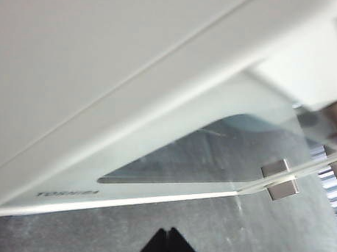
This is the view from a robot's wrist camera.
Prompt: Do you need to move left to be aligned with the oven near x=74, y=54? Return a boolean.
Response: true

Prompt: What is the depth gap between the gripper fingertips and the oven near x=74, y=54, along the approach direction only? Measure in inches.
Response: 0.8

